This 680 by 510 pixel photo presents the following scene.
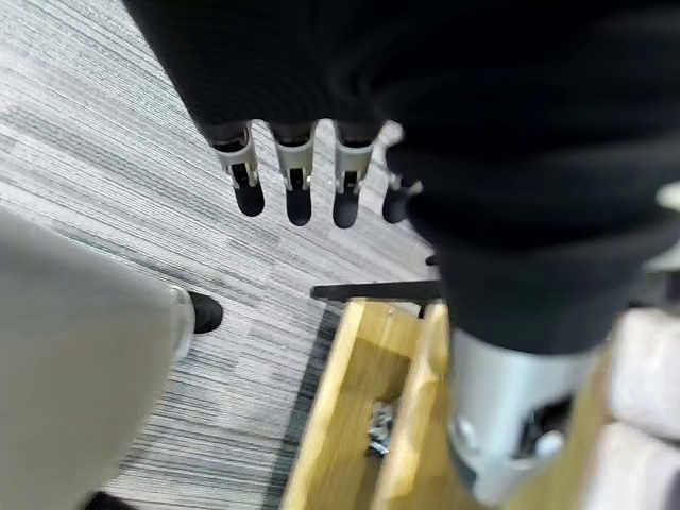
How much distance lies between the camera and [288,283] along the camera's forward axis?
23.35 inches

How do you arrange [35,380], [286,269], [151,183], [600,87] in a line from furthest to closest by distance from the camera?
[286,269]
[151,183]
[35,380]
[600,87]

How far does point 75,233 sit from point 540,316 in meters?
0.574

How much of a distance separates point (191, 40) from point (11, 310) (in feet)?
0.276

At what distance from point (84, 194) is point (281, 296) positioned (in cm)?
31.6

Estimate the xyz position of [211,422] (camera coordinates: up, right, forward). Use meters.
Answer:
(-0.231, -0.215, 0.523)

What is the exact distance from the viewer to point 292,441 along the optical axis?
586mm

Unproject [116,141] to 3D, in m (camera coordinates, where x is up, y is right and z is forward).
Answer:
(0.194, -0.335, 0.478)

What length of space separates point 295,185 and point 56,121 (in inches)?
19.53

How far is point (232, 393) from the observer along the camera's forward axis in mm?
539

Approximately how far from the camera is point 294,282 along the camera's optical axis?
0.599 meters

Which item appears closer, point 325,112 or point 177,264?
point 325,112

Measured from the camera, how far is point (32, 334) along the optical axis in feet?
0.295

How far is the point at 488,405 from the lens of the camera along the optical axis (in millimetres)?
59

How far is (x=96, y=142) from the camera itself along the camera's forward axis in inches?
18.38

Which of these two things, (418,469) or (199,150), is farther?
(199,150)

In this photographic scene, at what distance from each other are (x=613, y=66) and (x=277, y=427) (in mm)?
628

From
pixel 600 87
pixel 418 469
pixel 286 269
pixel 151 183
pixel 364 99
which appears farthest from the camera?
pixel 286 269

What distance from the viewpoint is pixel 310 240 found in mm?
618

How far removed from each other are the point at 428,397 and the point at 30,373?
35.6cm

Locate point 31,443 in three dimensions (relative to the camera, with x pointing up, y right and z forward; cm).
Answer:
(-5.0, -9.5, 9.8)

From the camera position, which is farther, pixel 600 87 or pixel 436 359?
pixel 436 359

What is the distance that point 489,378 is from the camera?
57 mm
